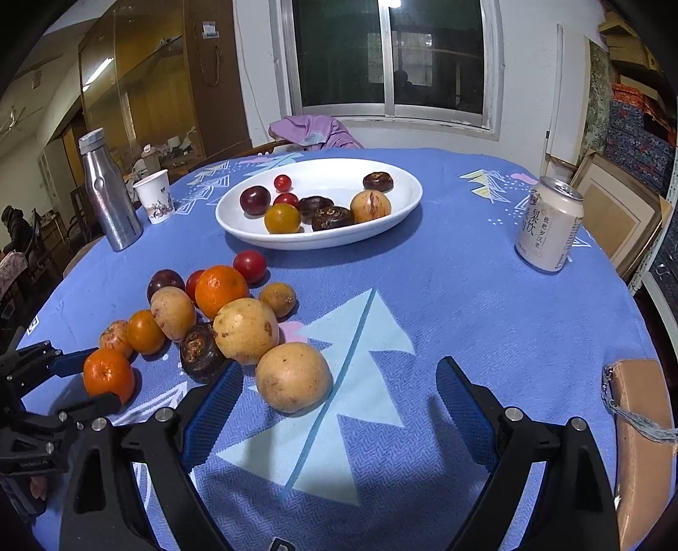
Checking: how far is the point at column 511, row 259 from my camera right now? A rough figure will do. Answer in a sentence.
=> The point at column 511, row 259 sits 238 mm from the camera.
Which is nearer to us in this shot, the point at column 409, row 485 or the point at column 530, row 339? Answer in a sentence.
=> From the camera's viewpoint, the closer of the point at column 409, row 485 and the point at column 530, row 339 is the point at column 409, row 485.
Could you estimate how far the point at column 358, row 422 is from the camera? A rough figure will do. Answer in a sentence.
=> The depth of the point at column 358, row 422 is 138 mm.
Estimate depth: the point at column 514, row 368. A rough figure will do. Answer in a sentence.
=> The range from the camera to the point at column 514, row 368 is 149 mm.
